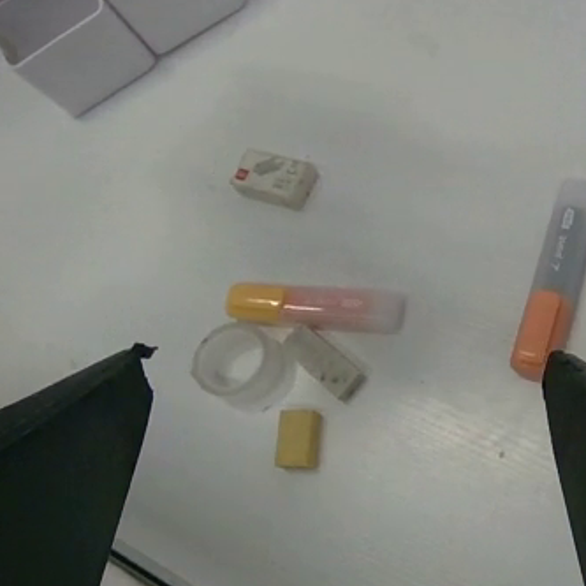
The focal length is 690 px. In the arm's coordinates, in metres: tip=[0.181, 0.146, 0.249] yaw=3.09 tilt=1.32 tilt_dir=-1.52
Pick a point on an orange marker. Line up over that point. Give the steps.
Orange marker: at (549, 312)
Going straight down, the gripper lands at: (533, 499)
Error right in the picture ≈ 0.020 m
Error up in the picture ≈ 0.093 m
Picture right, in the arm's axes = (cos(yaw), sin(yaw)) = (cos(3.09), sin(3.09)) = (-0.999, 0.052)
Picture up, in the arm's axes = (-sin(yaw), cos(yaw)) = (-0.052, -0.999)
Move = error right × picture right + error up × picture up = 0.020 × (-0.999, 0.052) + 0.093 × (-0.052, -0.999) = (-0.025, -0.092) m
Target = tip + move = (0.181, 0.146) + (-0.025, -0.092) = (0.156, 0.054) m
Distance to move = √((-0.025)² + (-0.092)²) = 0.095 m
Lined up already (within 0.02 m)? 0.095 ≥ 0.02, so no
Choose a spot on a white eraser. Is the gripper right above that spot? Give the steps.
White eraser: at (268, 178)
Going straight down, the gripper lands at: (533, 499)
Error right in the picture ≈ -0.155 m
Error up in the picture ≈ 0.215 m
Picture right, in the arm's axes = (cos(yaw), sin(yaw)) = (cos(3.09), sin(3.09)) = (-0.999, 0.052)
Picture up, in the arm's axes = (-sin(yaw), cos(yaw)) = (-0.052, -0.999)
Move = error right × picture right + error up × picture up = -0.155 × (-0.999, 0.052) + 0.215 × (-0.052, -0.999) = (0.144, -0.223) m
Target = tip + move = (0.181, 0.146) + (0.144, -0.223) = (0.325, -0.077) m
Distance to move = √(0.144² + (-0.223)²) = 0.265 m
Lined up (within 0.02 m)? 0.265 ≥ 0.02, so no
